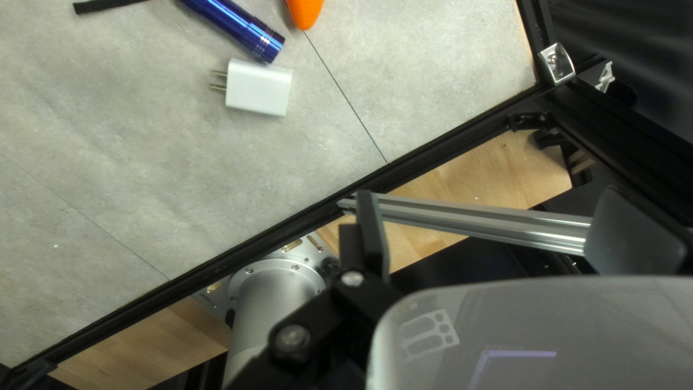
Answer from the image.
Check which of the point at (x=615, y=331) and the point at (x=481, y=100) is farther from the camera. Tell me briefly. -> The farther one is the point at (x=481, y=100).
The point at (x=62, y=213) and the point at (x=308, y=22): which of them is farther from the lens? Tell me briefly. -> The point at (x=62, y=213) is more distant.
Does the gap between the lens and the point at (x=371, y=95) exceed 20 centimeters? True or false? -> True.
